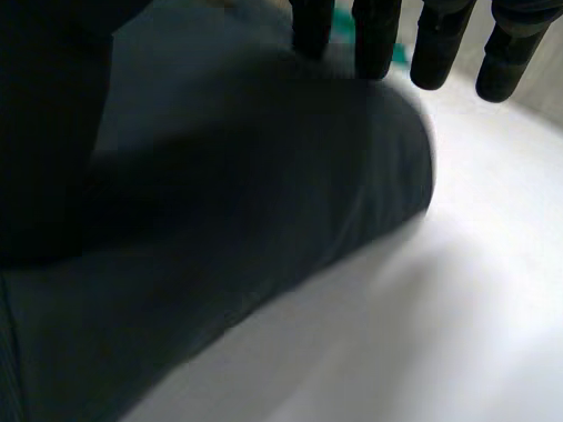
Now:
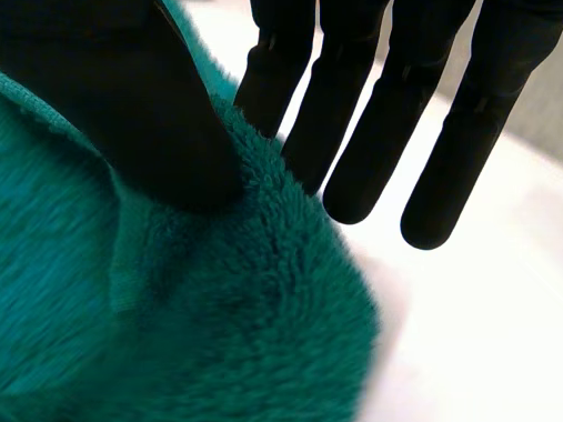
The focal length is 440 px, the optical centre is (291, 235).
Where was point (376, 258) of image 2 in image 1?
out of view
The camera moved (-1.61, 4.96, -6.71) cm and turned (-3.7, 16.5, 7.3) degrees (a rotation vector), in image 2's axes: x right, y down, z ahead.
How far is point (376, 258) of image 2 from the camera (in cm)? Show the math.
Match in image 1: out of view, so can't triangulate
Estimated depth ≈ 23.5 cm
